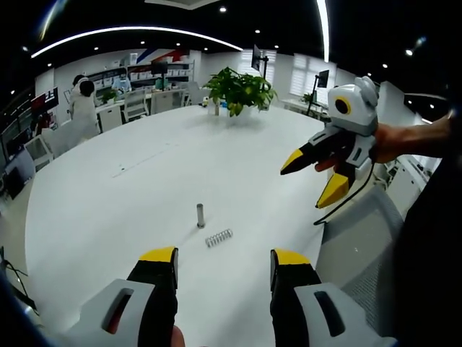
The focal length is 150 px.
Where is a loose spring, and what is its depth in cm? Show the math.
Pixel: (217, 236)
Edge pixels: (206, 244), (232, 231)
Span in pixels = √((232 - 206)² + (244 - 231)²) = 29 px
Physical span ≈ 5.4 cm
Depth = focal length · physical span / span in pixels = 150 · 5.4 / 29 = 27.9 cm
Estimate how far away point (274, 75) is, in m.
4.495
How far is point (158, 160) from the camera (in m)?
0.476
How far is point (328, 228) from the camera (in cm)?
29.4
